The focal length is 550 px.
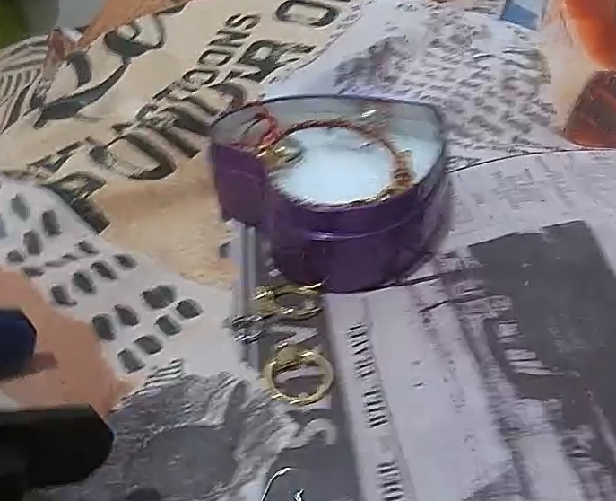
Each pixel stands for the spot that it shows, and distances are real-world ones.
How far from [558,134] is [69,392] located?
0.264 metres

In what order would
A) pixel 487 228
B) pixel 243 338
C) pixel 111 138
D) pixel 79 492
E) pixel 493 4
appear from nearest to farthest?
pixel 79 492 < pixel 243 338 < pixel 487 228 < pixel 111 138 < pixel 493 4

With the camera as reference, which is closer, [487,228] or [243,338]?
[243,338]

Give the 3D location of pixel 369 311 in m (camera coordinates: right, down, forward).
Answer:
(0.021, 0.020, 0.183)

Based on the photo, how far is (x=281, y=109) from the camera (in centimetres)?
25.0

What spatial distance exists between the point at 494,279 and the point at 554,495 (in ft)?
0.288

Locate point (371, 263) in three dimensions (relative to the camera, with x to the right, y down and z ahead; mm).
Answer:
(22, 4, 191)

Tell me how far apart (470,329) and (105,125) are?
22.1 cm

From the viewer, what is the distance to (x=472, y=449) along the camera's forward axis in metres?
0.132

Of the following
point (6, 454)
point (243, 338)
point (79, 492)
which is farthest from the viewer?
point (243, 338)

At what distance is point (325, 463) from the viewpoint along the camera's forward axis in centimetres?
13.4

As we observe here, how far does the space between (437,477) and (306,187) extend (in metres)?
0.122

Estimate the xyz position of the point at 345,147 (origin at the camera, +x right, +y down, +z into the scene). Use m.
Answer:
(0.016, -0.045, 0.236)

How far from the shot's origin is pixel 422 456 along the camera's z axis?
13.3 centimetres

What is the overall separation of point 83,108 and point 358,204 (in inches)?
7.69

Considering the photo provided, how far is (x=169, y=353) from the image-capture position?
0.559 feet

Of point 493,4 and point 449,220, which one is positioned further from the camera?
point 493,4

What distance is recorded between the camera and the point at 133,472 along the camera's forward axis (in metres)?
0.134

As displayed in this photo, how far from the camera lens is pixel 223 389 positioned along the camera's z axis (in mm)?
158

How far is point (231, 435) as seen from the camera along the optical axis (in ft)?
0.471

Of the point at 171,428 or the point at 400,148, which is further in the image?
the point at 400,148

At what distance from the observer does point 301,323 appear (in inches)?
7.14

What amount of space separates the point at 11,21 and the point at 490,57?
5.590 ft
